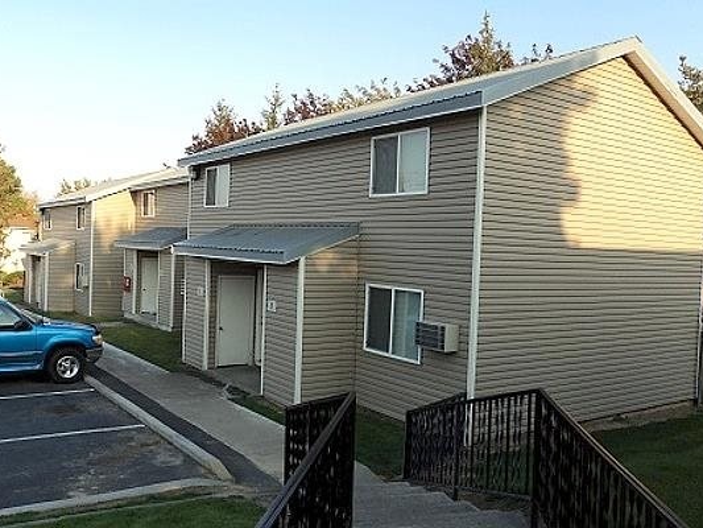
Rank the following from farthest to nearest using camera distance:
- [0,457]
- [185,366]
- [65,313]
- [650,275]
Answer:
1. [65,313]
2. [185,366]
3. [650,275]
4. [0,457]

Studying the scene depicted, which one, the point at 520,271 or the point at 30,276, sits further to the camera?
the point at 30,276

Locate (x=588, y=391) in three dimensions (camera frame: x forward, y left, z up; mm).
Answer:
(12948, -4327, -2321)

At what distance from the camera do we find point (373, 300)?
13.4 metres

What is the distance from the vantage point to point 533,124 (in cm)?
1182

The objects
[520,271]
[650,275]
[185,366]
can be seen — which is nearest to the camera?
[520,271]

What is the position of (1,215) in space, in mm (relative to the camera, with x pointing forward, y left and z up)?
(41745, 20920, 2882)

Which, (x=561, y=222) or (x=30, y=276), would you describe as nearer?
(x=561, y=222)

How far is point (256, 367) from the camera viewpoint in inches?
692

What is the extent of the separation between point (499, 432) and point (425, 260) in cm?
421

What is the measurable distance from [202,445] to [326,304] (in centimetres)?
382

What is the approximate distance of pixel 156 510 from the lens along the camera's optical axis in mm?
7395

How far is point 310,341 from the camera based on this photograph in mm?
13174

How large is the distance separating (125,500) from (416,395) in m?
5.60

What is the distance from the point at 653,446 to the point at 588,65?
6.39 meters

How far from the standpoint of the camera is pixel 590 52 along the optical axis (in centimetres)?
1224

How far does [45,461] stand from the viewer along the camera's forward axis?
9738mm

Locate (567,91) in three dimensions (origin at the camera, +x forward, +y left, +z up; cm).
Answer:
(1230, -375, 298)

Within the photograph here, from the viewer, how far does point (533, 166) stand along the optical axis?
11.9m

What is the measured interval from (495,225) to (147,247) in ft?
53.3

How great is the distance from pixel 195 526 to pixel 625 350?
9.70 meters

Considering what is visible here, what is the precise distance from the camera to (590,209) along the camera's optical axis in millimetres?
12838

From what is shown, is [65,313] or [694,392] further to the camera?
[65,313]
